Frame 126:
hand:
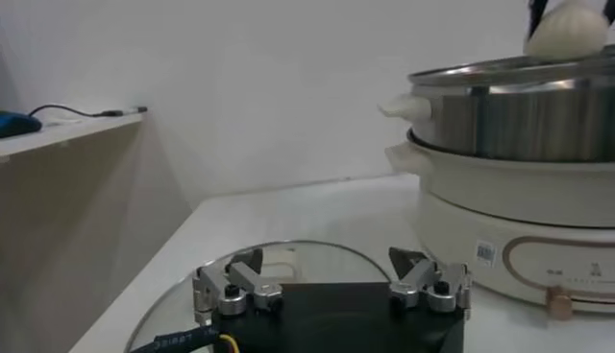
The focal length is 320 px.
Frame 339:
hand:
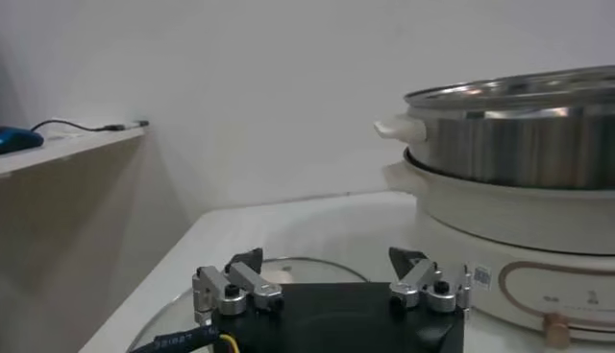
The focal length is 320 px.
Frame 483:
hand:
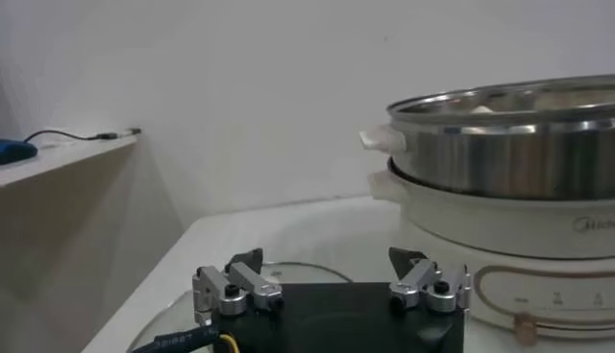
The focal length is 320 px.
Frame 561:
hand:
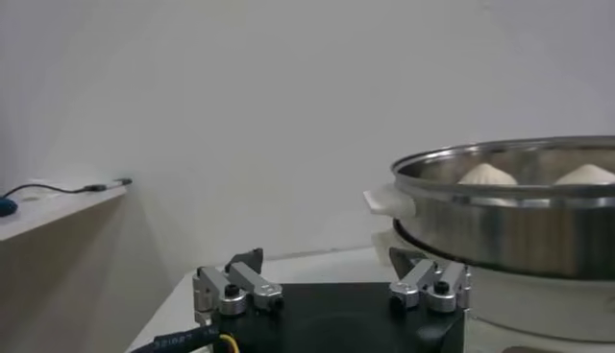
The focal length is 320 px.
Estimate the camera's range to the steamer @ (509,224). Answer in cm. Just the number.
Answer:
24.5
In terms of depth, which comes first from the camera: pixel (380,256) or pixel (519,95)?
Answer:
pixel (380,256)
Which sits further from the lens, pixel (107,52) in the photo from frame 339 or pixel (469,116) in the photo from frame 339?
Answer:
pixel (107,52) in the photo from frame 339
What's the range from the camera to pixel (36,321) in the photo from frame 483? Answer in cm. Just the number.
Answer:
84.8
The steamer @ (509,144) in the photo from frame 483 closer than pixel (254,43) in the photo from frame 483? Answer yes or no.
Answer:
Yes
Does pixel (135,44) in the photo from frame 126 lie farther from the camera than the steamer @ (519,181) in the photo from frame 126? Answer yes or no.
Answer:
Yes
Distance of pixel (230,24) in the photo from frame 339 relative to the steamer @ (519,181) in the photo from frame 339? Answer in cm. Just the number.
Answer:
58.1
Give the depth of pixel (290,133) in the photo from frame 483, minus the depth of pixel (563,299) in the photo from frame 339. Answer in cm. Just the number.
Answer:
43.1
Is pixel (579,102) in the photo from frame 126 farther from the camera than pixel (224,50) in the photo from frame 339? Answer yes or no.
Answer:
No
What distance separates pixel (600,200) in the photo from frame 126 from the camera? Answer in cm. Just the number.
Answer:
23.8
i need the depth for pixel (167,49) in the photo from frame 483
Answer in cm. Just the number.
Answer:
64.3
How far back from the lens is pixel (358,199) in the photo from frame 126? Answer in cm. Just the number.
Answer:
60.6
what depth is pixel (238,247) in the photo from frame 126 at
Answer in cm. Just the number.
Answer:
48.9
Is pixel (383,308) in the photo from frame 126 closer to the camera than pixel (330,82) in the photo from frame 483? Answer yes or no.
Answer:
Yes
